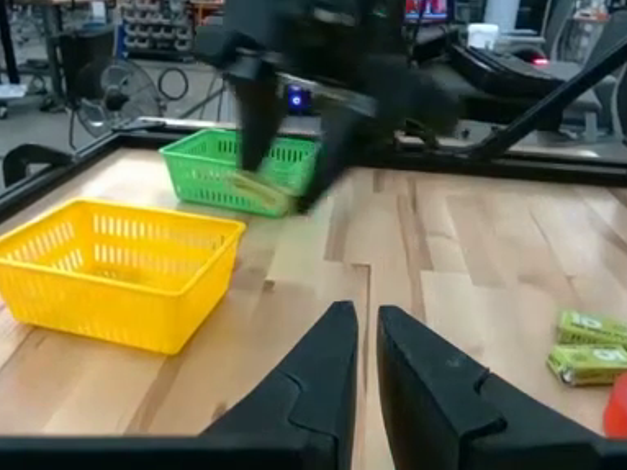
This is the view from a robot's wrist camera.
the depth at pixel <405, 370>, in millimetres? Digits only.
81
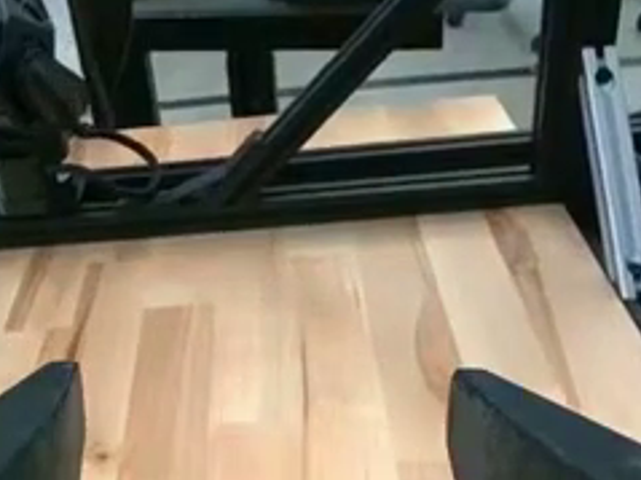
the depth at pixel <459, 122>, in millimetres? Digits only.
708
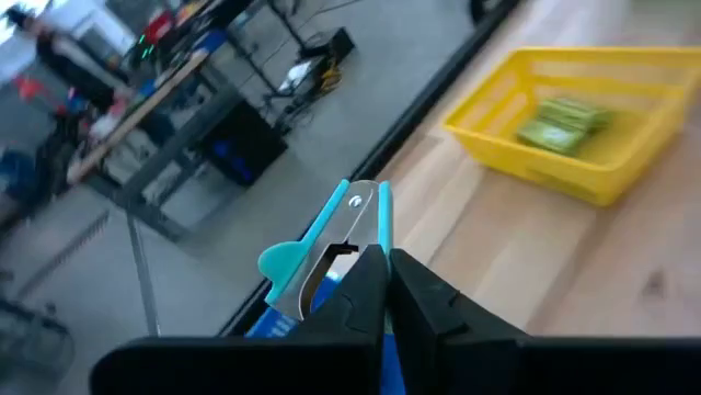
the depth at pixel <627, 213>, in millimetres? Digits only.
293
